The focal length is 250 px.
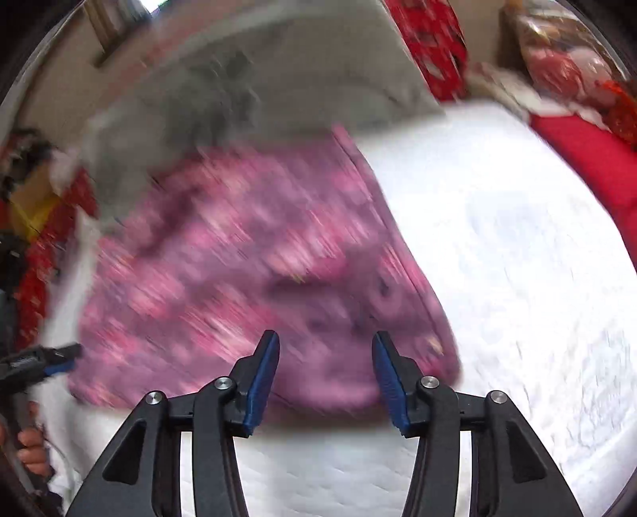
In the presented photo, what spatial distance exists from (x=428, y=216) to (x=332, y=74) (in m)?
0.198

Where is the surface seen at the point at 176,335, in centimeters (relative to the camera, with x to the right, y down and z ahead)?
(-9.9, 4.4, 14.3)

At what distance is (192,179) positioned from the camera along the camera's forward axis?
0.249 m

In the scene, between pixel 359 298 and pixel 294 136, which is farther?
pixel 294 136

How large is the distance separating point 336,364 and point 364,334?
0.023 meters

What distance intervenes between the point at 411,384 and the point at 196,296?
14.7 cm

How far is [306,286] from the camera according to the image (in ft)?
0.482

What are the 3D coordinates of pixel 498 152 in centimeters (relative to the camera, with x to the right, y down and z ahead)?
(19.3, -13.1, 19.3)

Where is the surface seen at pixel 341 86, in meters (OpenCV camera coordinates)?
(0.023, -0.212, 0.223)

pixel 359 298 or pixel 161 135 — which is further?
pixel 161 135

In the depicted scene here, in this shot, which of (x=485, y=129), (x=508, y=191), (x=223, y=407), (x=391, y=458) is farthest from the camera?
(x=485, y=129)

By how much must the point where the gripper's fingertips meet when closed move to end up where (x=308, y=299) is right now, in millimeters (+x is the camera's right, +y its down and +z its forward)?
(-9, -20, 15)

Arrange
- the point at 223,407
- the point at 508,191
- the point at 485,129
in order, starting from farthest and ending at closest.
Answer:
the point at 485,129, the point at 508,191, the point at 223,407

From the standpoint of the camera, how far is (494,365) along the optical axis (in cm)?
10.7

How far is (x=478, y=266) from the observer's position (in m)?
0.141

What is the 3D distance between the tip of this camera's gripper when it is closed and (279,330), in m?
0.027

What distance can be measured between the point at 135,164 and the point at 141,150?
2.6 centimetres

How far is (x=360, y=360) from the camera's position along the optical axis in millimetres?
122

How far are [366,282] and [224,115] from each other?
0.267 metres

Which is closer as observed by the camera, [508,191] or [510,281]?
[510,281]

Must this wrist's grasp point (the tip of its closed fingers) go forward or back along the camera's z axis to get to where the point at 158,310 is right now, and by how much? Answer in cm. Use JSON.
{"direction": "forward", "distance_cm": 2.9}

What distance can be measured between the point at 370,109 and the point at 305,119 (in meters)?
0.079

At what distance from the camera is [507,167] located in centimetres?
17.8

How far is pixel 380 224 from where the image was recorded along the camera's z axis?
0.166 meters

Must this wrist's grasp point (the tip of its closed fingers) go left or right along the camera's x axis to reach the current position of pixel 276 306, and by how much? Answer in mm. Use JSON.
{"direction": "left", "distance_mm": 28}

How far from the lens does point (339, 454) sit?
0.106 m

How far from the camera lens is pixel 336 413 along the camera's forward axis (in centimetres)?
11.1
